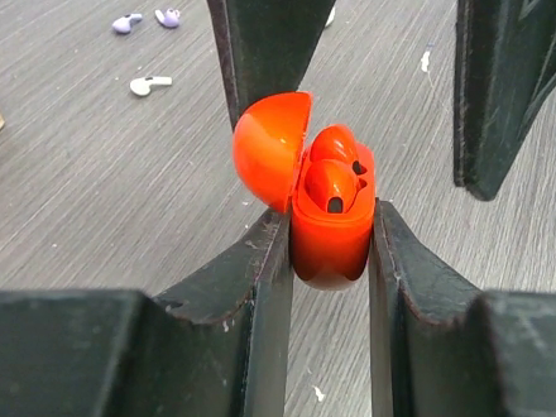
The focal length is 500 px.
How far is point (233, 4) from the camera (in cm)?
13.2
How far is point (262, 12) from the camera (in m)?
0.140
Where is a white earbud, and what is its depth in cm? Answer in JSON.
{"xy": [140, 85], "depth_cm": 40.1}
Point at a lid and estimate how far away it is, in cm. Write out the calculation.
Position in the image: (271, 132)
Edge pixels: (233, 140), (301, 153)
Apparent size = √((301 - 233)² + (153 - 140)²) = 69 px
True size ≈ 1.7 cm
Depth = focal length × true size / apparent size = 500 × 1.7 / 69 = 12.3 cm
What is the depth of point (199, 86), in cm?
41.7
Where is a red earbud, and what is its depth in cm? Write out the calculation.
Position in the image: (331, 182)
Edge pixels: (306, 173), (355, 198)
Apparent size = √((355 - 306)² + (198 - 173)²) = 55 px
True size ≈ 1.4 cm
Depth = focal length × true size / apparent size = 500 × 1.4 / 55 = 12.7 cm
